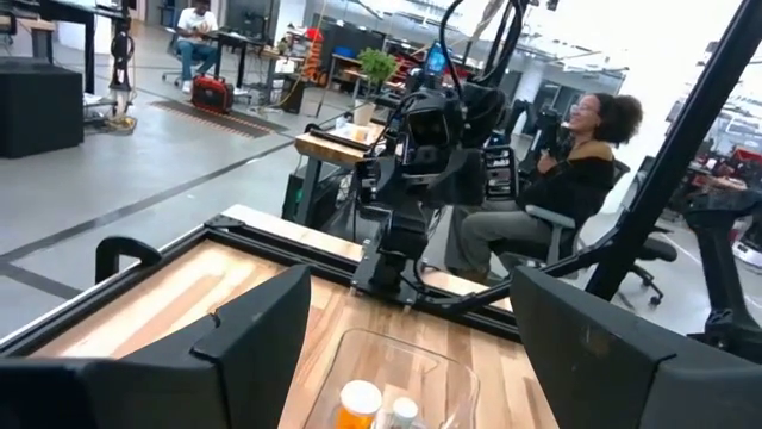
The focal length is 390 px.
1. Could you tell me how far to the left or right the white cap near 361,397 is from the fingers in metres? Round it. Format: JSON Positive means right.
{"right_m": -0.04}
2. Approach-axis distance from fingertips to the white cap near 361,397, please. Use metres. Round it. Format: JSON
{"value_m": 0.23}
3. Tell me the up/down offset of the white cap near 361,397 relative to the end effector's line of sight in the wrist image. Use metres. Round it. Format: JSON Positive means up.
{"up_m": -0.28}
